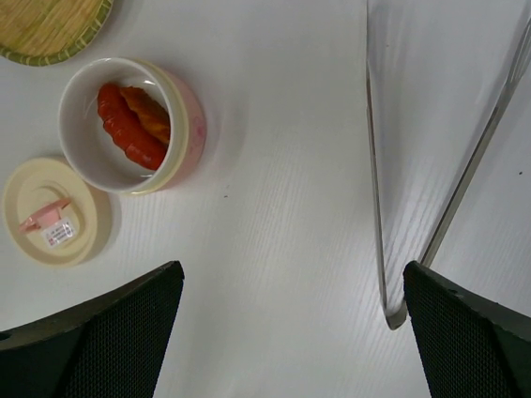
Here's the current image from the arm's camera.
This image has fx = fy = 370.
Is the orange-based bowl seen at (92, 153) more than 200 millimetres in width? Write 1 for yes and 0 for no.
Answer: 0
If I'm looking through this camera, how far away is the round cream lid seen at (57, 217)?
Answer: approx. 36.7 centimetres
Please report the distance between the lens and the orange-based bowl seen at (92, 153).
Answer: approx. 32.8 centimetres
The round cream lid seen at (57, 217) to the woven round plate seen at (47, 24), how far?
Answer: approx. 18.3 centimetres
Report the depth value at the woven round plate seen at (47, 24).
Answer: approx. 34.2 centimetres
